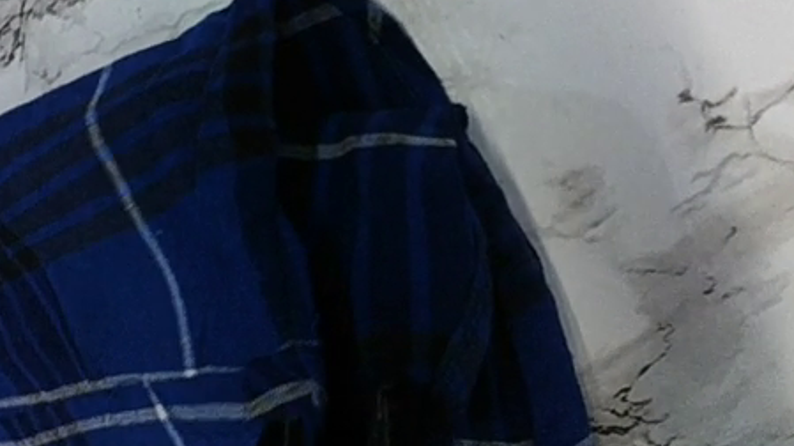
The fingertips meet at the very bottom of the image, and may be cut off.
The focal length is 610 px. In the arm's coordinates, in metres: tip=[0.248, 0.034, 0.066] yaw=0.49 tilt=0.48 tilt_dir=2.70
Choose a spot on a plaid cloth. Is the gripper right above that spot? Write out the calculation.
Plaid cloth: pixel (248, 227)
Where the gripper would land: (317, 443)
Gap right in the picture ~ -0.019 m
Gap up in the picture ~ 0.033 m
Picture right, in the arm's axes = (cos(yaw), sin(yaw)) = (cos(0.49), sin(0.49)) = (0.882, 0.471)
Picture up, in the arm's axes = (-sin(yaw), cos(yaw)) = (-0.471, 0.882)
Move = gap right * picture right + gap up * picture up = -0.019 * (0.882, 0.471) + 0.033 * (-0.471, 0.882) = (-0.032, 0.020) m
New position = tip + move = (0.248, 0.034) + (-0.032, 0.020) = (0.216, 0.054) m
Length of the move = sqrt((-0.032)**2 + 0.020**2) = 0.038 m
Lined up (within 0.02 m)? 0.038 >= 0.02, so no
